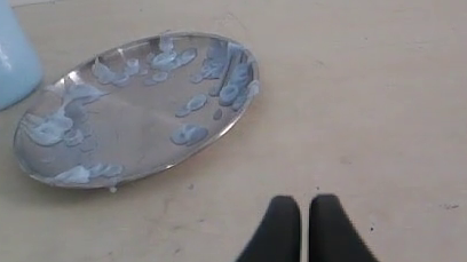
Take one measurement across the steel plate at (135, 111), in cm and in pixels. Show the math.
Real size: about 20.7 cm
Opposite edges: (16, 157), (257, 62)
Apparent size = sqrt((257 - 16)^2 + (157 - 62)^2) = 259 px
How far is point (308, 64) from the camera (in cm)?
51.2
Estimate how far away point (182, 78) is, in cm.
53.0
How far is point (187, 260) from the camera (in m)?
0.348
